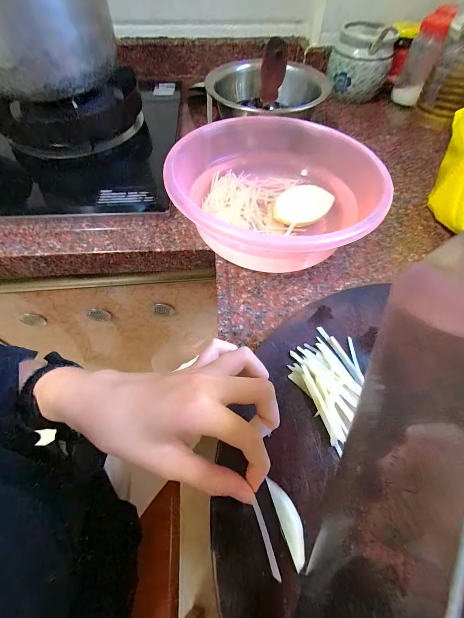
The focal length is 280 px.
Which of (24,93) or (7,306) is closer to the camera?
(24,93)

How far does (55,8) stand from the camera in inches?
12.52

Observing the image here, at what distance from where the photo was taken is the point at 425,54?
519 mm

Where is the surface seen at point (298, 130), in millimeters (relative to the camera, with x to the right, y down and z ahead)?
(85, -231, 357)

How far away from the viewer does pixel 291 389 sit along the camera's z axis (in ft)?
0.699

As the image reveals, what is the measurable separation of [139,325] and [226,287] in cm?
27.4

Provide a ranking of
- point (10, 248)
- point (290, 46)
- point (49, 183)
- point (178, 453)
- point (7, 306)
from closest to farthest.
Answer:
point (178, 453)
point (10, 248)
point (7, 306)
point (49, 183)
point (290, 46)

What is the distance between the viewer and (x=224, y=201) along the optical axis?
34.1 cm

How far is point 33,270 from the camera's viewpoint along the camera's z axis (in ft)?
1.178

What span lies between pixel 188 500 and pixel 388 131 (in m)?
1.010

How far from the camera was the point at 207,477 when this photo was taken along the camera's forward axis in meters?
0.166

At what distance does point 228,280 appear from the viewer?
0.321m

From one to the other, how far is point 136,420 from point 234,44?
77.3 cm

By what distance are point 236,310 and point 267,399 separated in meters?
0.139

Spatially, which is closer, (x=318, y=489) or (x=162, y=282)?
(x=318, y=489)

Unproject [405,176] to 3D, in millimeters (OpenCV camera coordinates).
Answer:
(283, -216, 451)

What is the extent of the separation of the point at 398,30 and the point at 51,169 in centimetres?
67.8

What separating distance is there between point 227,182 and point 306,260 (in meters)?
0.157

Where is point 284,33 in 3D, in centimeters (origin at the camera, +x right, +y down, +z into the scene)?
(11.5, -60.5, 60.7)

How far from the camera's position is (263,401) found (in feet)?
0.575

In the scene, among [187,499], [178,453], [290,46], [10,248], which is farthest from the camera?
[187,499]

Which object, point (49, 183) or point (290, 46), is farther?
point (290, 46)

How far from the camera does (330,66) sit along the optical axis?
546 mm
